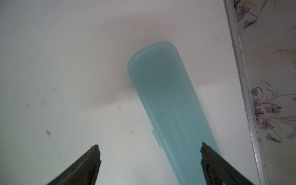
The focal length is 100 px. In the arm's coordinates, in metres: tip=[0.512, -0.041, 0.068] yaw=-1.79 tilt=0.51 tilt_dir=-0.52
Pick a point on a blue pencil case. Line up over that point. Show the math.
Blue pencil case: pixel (168, 104)
Spot straight below the gripper: (144, 130)
Error right in the image ≈ 0.036 m
Error up in the image ≈ 0.036 m
Image right, in the arm's axes = (cos(yaw), sin(yaw)) = (cos(-1.79), sin(-1.79)) = (-0.217, -0.976)
Image up, in the arm's axes = (-sin(yaw), cos(yaw)) = (0.976, -0.217)
Move = error right × image right + error up × image up = 0.036 × (-0.217, -0.976) + 0.036 × (0.976, -0.217) = (0.027, -0.043) m
New position = tip + move = (0.512, -0.041) + (0.027, -0.043) = (0.539, -0.084) m
Distance to move = √(0.027² + (-0.043)²) = 0.051 m
Lined up already (within 0.02 m)? 0.051 ≥ 0.02, so no
